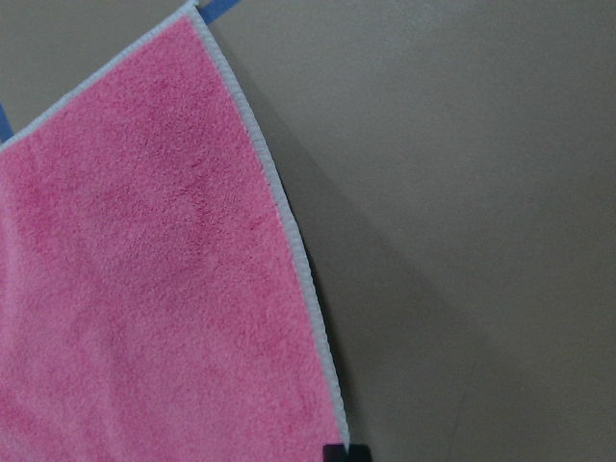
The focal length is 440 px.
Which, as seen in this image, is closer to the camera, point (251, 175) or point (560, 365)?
point (560, 365)

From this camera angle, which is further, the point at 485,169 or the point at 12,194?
the point at 12,194

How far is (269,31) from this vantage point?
0.742 ft

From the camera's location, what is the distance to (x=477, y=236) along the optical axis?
7.70 inches

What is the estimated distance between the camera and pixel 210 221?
22.5 centimetres

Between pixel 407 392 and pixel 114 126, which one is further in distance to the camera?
pixel 114 126

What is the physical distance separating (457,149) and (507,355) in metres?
0.092

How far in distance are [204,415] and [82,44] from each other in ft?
0.715

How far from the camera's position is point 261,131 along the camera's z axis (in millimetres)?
224

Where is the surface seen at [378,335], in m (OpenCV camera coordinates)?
(0.033, 0.049, 0.205)

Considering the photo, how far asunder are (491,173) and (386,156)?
47 mm

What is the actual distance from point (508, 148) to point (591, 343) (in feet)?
0.288

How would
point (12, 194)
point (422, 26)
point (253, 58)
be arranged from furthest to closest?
1. point (12, 194)
2. point (253, 58)
3. point (422, 26)

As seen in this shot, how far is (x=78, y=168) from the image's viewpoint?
248 mm

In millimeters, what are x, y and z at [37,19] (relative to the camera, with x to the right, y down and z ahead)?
(-164, -127, 267)

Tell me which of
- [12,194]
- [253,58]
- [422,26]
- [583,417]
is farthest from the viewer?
[12,194]

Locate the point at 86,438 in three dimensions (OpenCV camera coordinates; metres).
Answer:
(-0.122, 0.115, 0.243)

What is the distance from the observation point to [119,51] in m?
0.249

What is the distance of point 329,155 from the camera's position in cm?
21.5

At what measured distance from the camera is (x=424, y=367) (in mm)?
199

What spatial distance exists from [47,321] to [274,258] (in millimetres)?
143

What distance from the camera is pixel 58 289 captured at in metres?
0.250

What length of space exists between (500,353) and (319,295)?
0.084 meters
